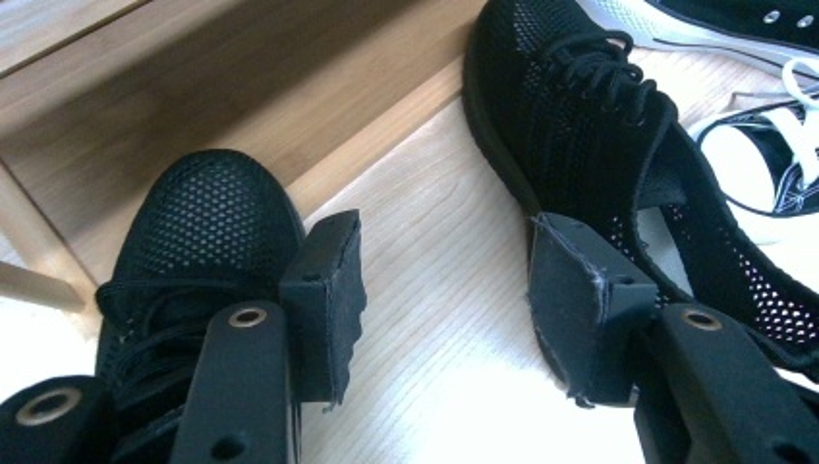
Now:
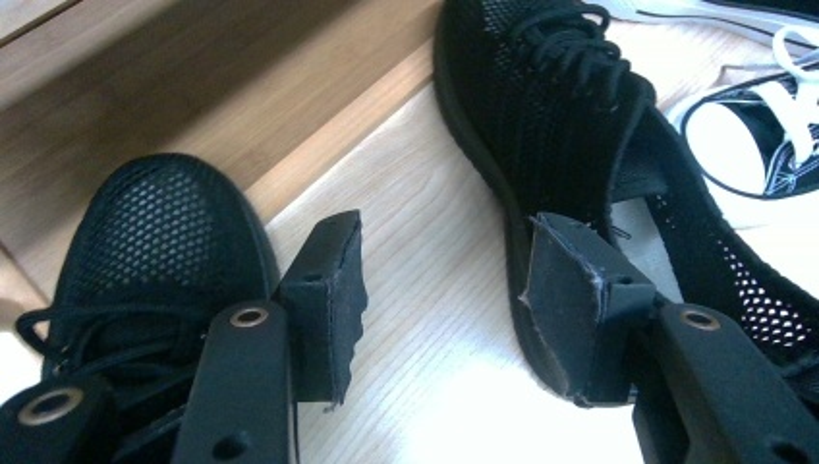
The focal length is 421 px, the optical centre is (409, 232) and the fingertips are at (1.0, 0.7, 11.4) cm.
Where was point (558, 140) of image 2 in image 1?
[586, 151]
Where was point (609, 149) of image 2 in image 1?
[635, 160]
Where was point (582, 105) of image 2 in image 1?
[610, 119]
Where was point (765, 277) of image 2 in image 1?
[779, 281]
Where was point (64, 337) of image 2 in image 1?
[129, 310]
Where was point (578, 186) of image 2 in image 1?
[605, 194]
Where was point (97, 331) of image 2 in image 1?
[161, 305]
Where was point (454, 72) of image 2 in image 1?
[484, 87]
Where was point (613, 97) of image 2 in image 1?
[640, 113]
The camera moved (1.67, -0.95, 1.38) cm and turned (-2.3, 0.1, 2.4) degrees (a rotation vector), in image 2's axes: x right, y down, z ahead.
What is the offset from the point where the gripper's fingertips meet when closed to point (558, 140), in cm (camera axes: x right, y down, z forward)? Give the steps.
Match in image 1: (586, 151)
Lens distortion: small
Corrected for the turn = (586, 151) rotated by (2.3, -0.1, -2.4) degrees = (583, 126)
Disparity in x = 583 - 558 = 25 px
Pixels from centre = 583 - 409 = 174 px
Depth = (focal length * move right - pixels from centre * move ahead) / disparity = (421 * 1.67 - 174 * 1.38) / 25 = (703.07 - 240.12) / 25 = 462.95 / 25 = 18.5 cm
Right of the camera = (x - centre x) * depth / focal length = (558 - 409) * 18.5 / 421 = 6.5 cm
Down from the camera = (y - centre y) * depth / focal length = (140 - 232) * 18.5 / 421 = -4.0 cm
From the fingertips = (right, down, depth) - fingertips = (6.5, -4.0, 18.5) - (1.0, 0.7, 11.4) = (5.5, -4.7, 7.1) cm
Between the fingers? no
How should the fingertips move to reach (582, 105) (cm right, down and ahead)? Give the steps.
Match in image 1: (610, 119)
Lens distortion: small
Corrected for the turn = (610, 119) rotated by (2.3, -0.1, -2.4) degrees = (606, 92)
Disparity in x = 606 - 582 = 24 px
Pixels from centre = 606 - 409 = 197 px
Depth = (focal length * move right - pixels from centre * move ahead) / disparity = (421 * 1.67 - 197 * 1.38) / 24 = (703.07 - 271.86) / 24 = 431.21 / 24 = 18.0 cm
Right of the camera = (x - centre x) * depth / focal length = (582 - 409) * 18.0 / 421 = 7.4 cm
Down from the camera = (y - centre y) * depth / focal length = (105 - 232) * 18.0 / 421 = -5.4 cm
From the fingertips = (right, down, depth) - fingertips = (7.4, -5.4, 18.0) - (1.0, 0.7, 11.4) = (6.4, -6.1, 6.6) cm
Between the fingers? no
